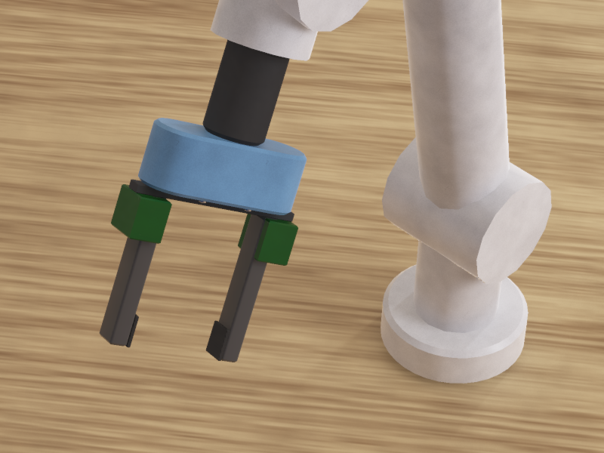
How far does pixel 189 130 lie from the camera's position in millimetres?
1493

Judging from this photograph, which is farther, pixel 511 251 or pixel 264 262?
pixel 511 251

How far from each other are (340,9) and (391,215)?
30.4cm

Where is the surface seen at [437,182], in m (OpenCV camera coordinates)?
(0.098, -0.032, 1.698)

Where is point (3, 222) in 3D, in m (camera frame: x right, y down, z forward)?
(-0.245, -0.003, 1.929)

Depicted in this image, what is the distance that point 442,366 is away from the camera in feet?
5.879

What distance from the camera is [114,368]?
1806 mm

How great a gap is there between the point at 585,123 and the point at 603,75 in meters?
0.073

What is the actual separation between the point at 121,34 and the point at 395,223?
46.6cm

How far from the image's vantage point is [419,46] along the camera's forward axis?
1.600 metres

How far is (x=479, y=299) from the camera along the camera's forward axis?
1.781 metres

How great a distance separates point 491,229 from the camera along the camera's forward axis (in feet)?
5.587

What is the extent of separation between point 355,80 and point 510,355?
1.250 ft

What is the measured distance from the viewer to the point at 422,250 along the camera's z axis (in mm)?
1772

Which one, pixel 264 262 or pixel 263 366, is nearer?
pixel 264 262

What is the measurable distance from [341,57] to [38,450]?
54.6cm

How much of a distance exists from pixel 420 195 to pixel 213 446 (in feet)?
0.793

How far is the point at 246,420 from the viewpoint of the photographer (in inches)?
69.67

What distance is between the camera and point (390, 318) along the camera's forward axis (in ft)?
5.940

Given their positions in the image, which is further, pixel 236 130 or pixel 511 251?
pixel 511 251

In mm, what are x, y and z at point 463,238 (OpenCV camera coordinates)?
(118, 9, 1712)
